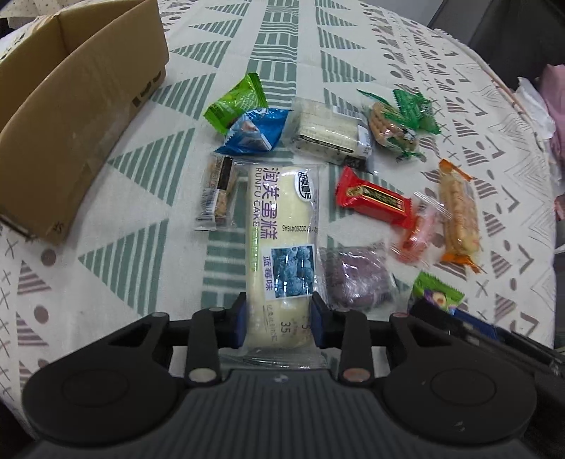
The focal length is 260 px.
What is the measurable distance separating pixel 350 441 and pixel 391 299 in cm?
15.1

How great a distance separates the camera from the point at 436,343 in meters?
0.07

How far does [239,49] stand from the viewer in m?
0.25

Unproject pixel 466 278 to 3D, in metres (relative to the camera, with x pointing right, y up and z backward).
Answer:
(0.171, -0.039, -0.195)

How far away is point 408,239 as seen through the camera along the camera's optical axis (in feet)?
0.59

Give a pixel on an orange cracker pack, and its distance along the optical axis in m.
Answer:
[458,214], 0.189 m

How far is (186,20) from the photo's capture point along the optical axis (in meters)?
0.27

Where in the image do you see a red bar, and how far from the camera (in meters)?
[374,201], 0.184 meters

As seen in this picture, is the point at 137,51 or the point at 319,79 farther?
the point at 319,79

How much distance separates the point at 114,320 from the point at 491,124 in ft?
1.72

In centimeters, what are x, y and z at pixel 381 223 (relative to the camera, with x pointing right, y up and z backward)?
(7.9, 0.9, -19.6)

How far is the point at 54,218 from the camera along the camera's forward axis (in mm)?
126

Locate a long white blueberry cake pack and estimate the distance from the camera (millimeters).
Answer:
[279,219], 147 millimeters

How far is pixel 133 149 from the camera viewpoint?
18.4cm

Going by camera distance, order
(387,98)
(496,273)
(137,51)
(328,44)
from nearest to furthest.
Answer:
(137,51), (496,273), (387,98), (328,44)

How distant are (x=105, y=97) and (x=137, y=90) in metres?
0.04

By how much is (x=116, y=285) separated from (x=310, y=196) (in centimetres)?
14.2

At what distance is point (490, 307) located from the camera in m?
0.19

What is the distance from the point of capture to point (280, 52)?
0.26 meters

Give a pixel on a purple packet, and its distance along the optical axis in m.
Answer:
(352,279), 0.162 m

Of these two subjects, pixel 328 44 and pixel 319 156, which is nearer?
pixel 319 156
